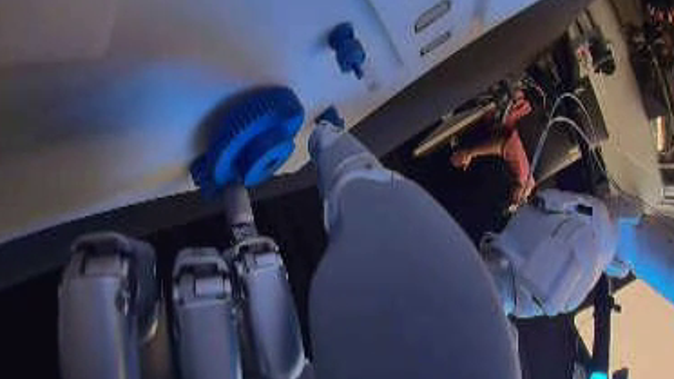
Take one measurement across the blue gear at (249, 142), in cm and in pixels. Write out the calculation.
True span ≈ 7.2 cm
Edge pixels: (202, 189), (295, 97)
Apparent span = √((295 − 202)² + (189 − 97)²) = 131 px
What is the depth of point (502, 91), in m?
0.996
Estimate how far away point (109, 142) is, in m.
0.080
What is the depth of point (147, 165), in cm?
11.6
